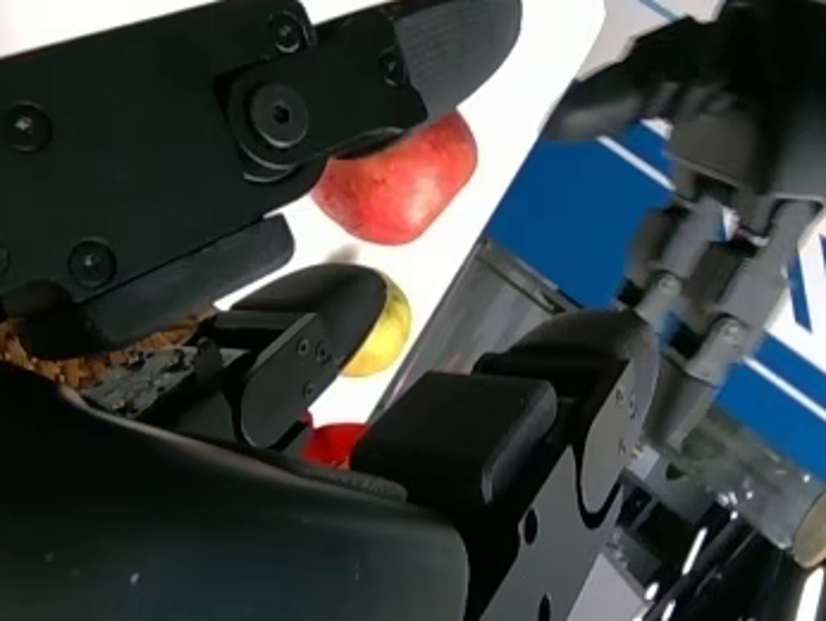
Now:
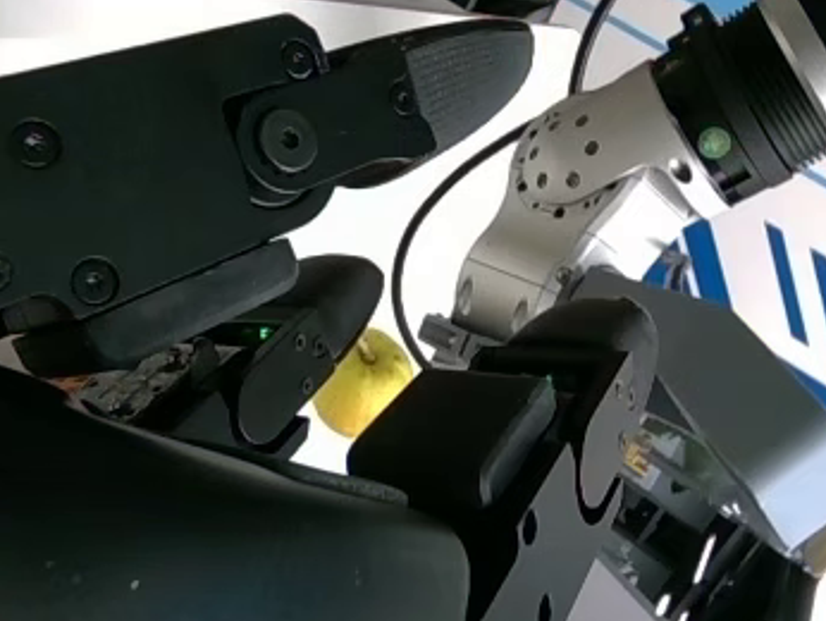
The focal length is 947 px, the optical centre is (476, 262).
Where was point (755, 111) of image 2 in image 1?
moved
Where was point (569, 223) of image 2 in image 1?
moved
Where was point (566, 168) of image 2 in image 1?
moved
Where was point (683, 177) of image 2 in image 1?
moved
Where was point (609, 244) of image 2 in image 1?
moved
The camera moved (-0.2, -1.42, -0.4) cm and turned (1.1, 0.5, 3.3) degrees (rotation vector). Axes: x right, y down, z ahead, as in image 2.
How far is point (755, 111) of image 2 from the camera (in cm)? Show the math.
In image 1: it moved, so can't triangulate
Depth by eye: about 30.8 cm
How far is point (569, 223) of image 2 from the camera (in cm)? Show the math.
In image 1: it moved, so can't triangulate
Depth by eye: about 31.7 cm
